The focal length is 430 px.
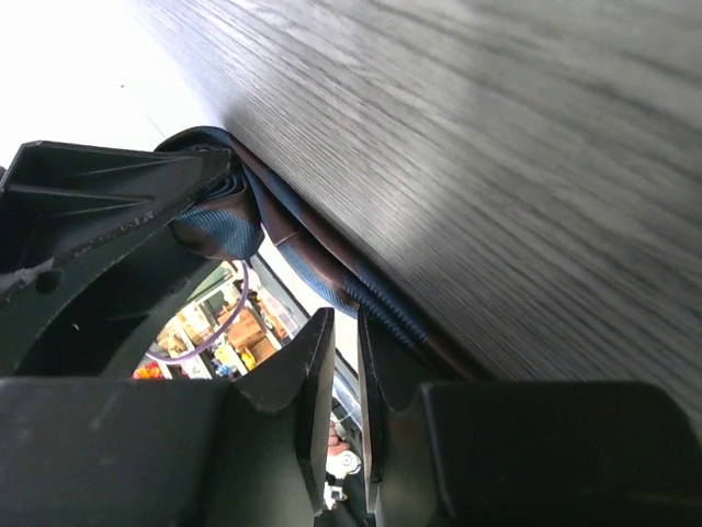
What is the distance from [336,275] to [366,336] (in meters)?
0.031

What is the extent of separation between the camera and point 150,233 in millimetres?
165

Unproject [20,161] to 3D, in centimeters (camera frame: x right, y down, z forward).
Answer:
(-12.9, -3.9, 16.5)

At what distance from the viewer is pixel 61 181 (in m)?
0.175

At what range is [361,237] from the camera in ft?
0.392

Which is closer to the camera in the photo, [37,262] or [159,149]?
[37,262]

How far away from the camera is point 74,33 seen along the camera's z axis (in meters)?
0.613

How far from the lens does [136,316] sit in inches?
7.33

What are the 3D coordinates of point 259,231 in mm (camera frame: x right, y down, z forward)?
(-41, -14, 190)

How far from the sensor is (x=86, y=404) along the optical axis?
0.109ft

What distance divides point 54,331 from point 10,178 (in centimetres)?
6.1

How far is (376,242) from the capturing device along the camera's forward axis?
11.1cm

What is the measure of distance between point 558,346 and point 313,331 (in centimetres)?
6.4

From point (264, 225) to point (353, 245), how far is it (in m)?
0.051

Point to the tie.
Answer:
[308,258]

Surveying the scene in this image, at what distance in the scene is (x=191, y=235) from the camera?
0.193 m

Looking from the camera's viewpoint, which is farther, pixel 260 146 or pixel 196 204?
pixel 196 204

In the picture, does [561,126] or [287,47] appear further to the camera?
[287,47]
